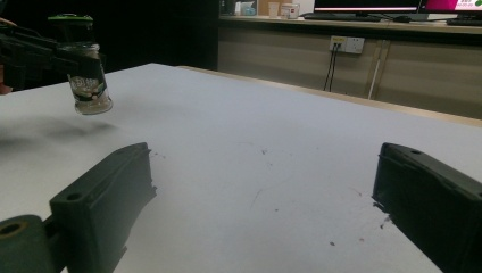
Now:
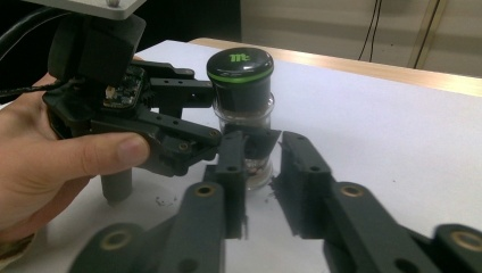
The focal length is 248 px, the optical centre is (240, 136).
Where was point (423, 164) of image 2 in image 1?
[338, 141]
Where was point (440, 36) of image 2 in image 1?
[383, 88]
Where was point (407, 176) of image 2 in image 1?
[326, 147]
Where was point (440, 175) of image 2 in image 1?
[348, 146]
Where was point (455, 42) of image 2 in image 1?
[393, 94]
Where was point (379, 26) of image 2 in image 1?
[335, 77]
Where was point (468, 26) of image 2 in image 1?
[401, 83]
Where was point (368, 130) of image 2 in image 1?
[305, 123]
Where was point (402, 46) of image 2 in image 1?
[354, 94]
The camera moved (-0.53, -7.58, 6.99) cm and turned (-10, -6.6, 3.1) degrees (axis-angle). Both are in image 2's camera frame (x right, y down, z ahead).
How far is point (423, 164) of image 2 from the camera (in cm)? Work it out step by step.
Match in image 1: (338, 141)
Lens distortion: small
With the camera's turn undone = (338, 141) rotated by (10, 6.6, -3.1) degrees = (373, 90)
Shift in y = 90 - 164 = -74 px
Pixels from centre = 90 - 136 = -46 px
Depth = (focal length × move down - pixels from centre × move ahead) / shift = (248 × (-7.58) - (-46) × 6.99) / (-74) = (-1879.84 - (-321.54)) / (-74) = -1558.3 / (-74) = 21.1 cm
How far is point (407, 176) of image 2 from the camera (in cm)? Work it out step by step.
Match in image 1: (326, 147)
Lens distortion: small
With the camera's turn undone = (326, 147) rotated by (10, 6.6, -3.1) degrees = (360, 97)
Shift in y = 97 - 176 = -79 px
Pixels from centre = 97 - 136 = -39 px
Depth = (focal length × move down - pixels from centre × move ahead) / shift = (248 × (-7.58) - (-39) × 6.99) / (-79) = (-1879.84 - (-272.61)) / (-79) = -1607.23 / (-79) = 20.3 cm
